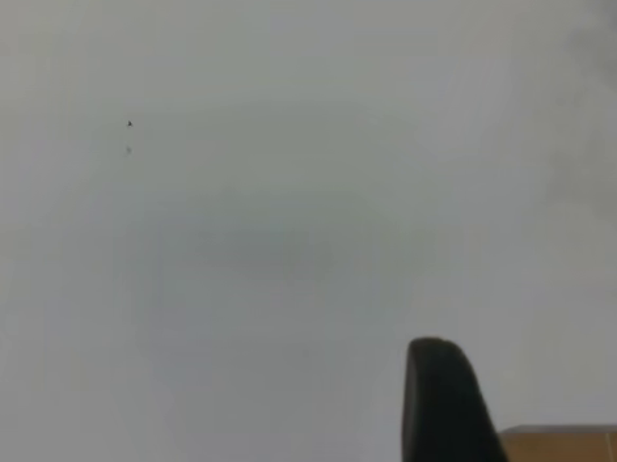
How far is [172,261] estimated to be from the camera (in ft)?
1.631

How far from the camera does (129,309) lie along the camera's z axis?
0.484 metres

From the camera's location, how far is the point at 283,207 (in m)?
0.514

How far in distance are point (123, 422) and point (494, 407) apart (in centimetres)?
21.1

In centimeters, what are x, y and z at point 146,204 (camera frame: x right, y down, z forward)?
(-10.5, -1.7, 51.3)

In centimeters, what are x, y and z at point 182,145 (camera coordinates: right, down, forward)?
(-8.4, -5.7, 53.1)

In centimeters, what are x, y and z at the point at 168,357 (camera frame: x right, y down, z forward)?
(-8.3, 7.5, 47.2)

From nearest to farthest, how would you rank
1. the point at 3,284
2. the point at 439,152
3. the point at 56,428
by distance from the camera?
1. the point at 56,428
2. the point at 3,284
3. the point at 439,152

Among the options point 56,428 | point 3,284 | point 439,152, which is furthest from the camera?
point 439,152

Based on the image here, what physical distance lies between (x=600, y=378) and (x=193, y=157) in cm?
28.3

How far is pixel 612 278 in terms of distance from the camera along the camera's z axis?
0.500 meters

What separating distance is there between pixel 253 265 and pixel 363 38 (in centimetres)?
18.9

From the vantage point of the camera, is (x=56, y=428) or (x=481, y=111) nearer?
(x=56, y=428)

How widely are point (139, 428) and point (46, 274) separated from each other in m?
0.114

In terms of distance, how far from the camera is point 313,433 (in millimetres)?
457

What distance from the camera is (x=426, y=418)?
0.101 meters

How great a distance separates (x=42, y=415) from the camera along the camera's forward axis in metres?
0.457

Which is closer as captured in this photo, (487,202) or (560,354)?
(560,354)

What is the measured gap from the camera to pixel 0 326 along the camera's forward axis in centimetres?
47.7

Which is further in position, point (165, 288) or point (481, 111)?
point (481, 111)

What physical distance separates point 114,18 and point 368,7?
18.4cm

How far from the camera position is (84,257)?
49.7 centimetres

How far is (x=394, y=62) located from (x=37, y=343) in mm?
302
